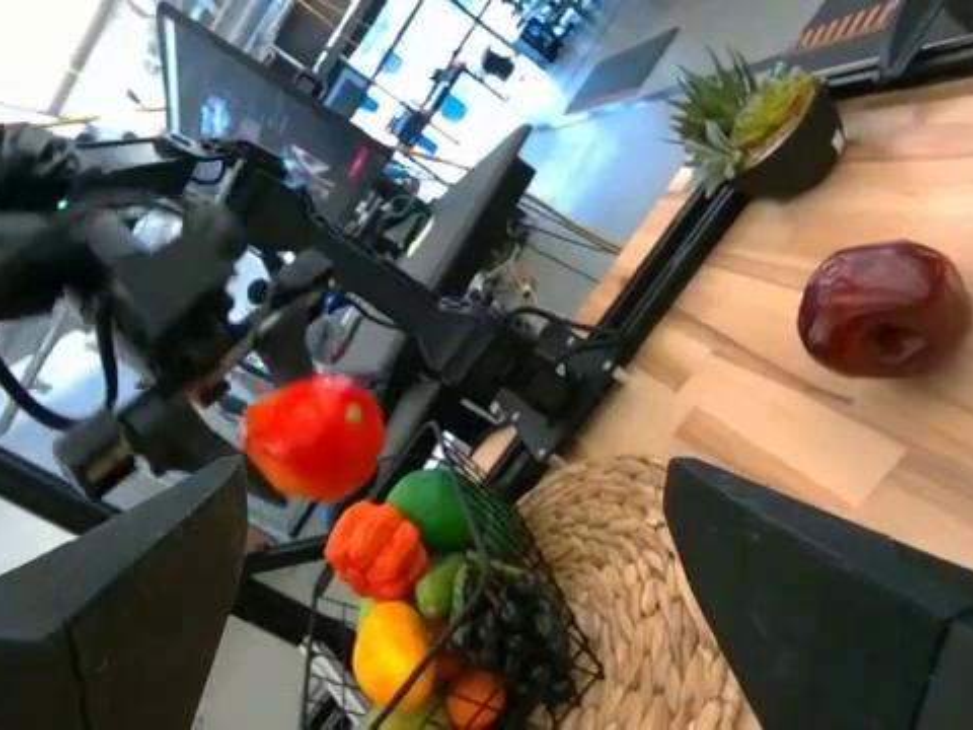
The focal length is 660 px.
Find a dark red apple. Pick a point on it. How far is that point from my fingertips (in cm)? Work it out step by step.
Where the fingertips would meet: pixel (467, 482), depth ≈ 10.9 cm
Dark red apple: pixel (884, 315), depth ≈ 33.4 cm
Forward = object depth - fingertip depth = 33.4 - 10.9 = 22.5 cm
Right of the fingertips ≈ 23.7 cm
Down from the fingertips ≈ -4.7 cm
Straight-line distance = √(forward² + right² + down²) = √(22.5² + 23.7² + (-4.7)²) = 33.0 cm
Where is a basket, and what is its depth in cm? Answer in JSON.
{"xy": [515, 635], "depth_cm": 41.7}
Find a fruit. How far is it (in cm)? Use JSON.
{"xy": [390, 655], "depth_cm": 42.6}
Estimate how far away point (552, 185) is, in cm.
429.5
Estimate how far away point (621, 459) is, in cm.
56.1
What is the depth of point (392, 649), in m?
0.429
